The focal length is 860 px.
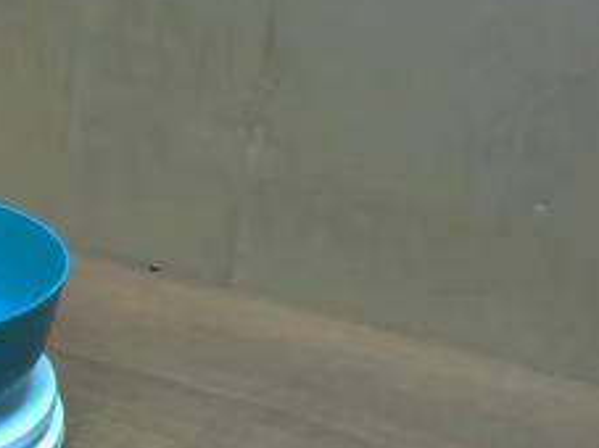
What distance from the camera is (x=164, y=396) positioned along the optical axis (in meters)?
0.491

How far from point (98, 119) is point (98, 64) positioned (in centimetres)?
4.1

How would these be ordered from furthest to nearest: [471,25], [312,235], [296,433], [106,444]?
[312,235]
[471,25]
[296,433]
[106,444]

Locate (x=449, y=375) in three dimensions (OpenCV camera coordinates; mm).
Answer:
(95, 100, 591)

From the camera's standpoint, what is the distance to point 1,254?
1.398 feet

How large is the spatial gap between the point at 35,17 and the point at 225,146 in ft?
0.576

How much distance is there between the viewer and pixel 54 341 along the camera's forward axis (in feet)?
1.724

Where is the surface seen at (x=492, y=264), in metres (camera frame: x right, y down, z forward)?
(0.125, 0.029, 0.619)

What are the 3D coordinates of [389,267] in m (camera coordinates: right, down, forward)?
(0.059, 0.031, 0.632)

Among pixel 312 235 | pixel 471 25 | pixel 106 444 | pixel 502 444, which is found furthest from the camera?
pixel 312 235

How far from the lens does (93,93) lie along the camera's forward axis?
2.101ft

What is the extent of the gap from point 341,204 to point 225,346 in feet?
0.444

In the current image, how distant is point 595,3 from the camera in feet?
1.862

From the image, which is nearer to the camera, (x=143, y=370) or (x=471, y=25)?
(x=143, y=370)

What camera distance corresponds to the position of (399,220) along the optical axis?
2.043ft

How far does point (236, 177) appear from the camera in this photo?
0.636 metres

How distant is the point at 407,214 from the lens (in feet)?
2.035

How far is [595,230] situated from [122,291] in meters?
0.314

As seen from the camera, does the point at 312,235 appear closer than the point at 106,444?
No

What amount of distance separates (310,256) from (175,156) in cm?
12.3

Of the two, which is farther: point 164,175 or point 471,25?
point 164,175

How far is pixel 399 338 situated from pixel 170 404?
20.5 cm

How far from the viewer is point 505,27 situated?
0.579 m
